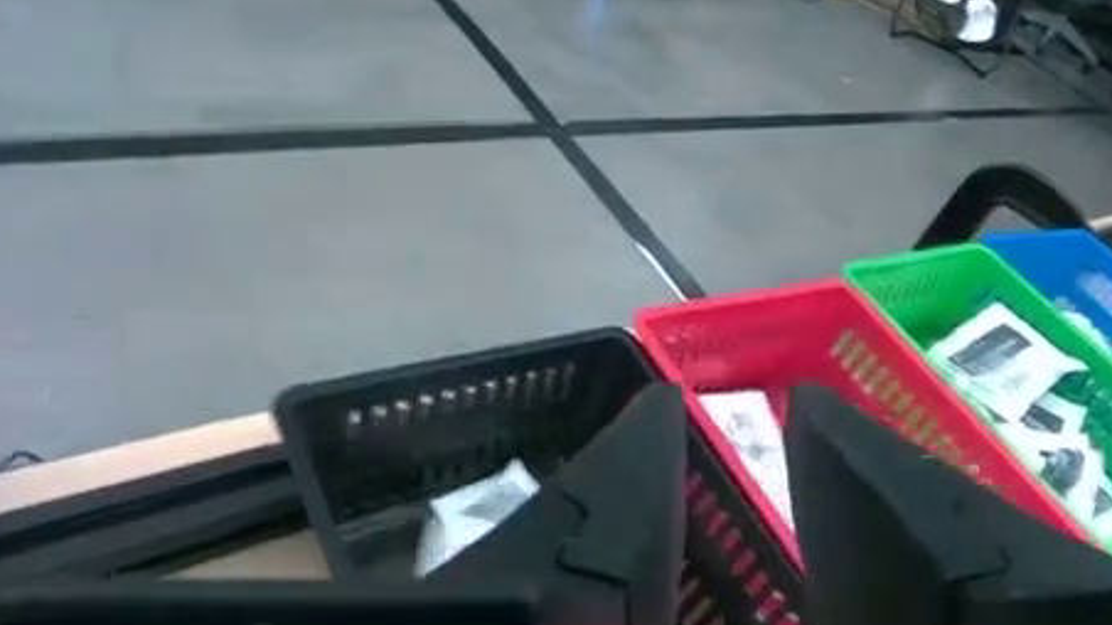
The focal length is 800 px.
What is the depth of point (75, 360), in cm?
120.5
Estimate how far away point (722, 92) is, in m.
2.85
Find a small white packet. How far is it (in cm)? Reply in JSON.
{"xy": [473, 508], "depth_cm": 24.8}
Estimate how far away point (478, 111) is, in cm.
216.8
